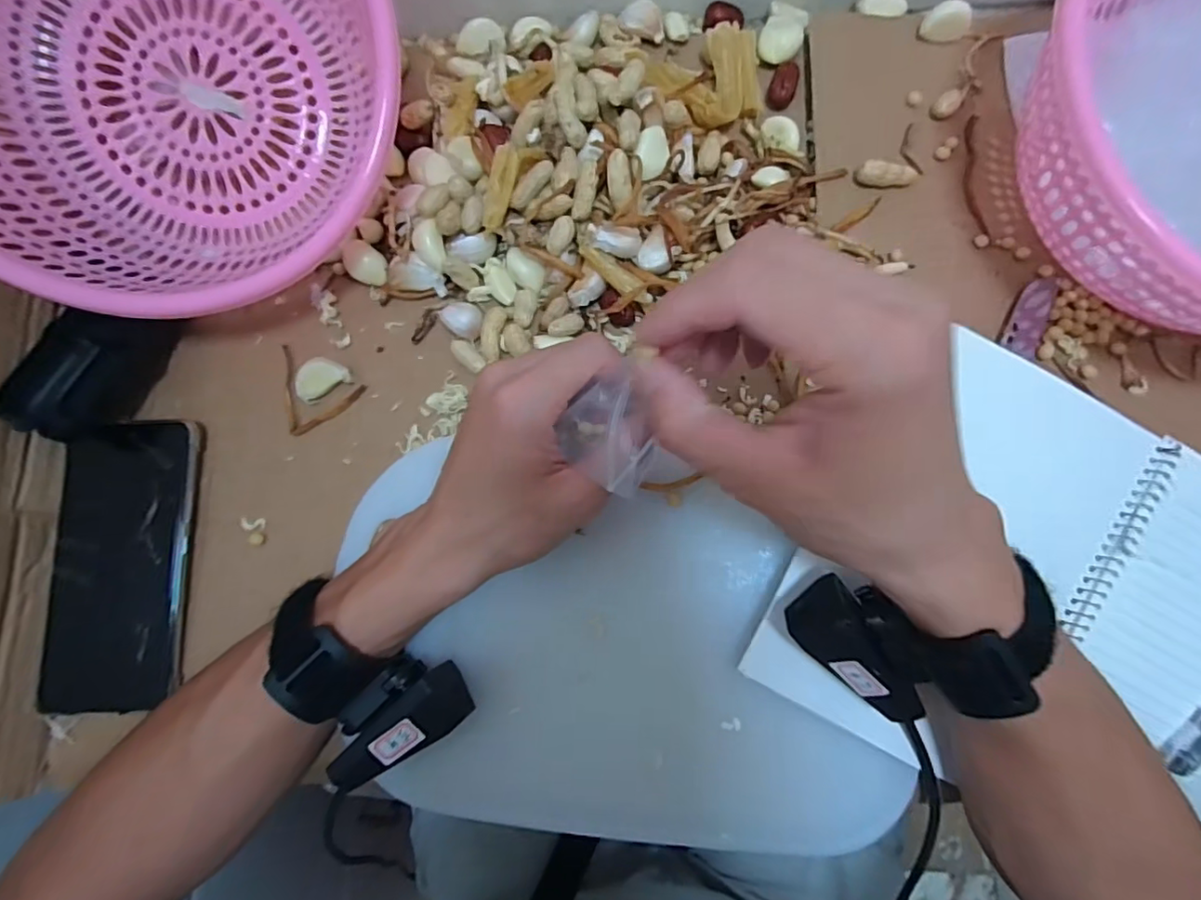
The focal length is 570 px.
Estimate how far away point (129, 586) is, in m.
0.323
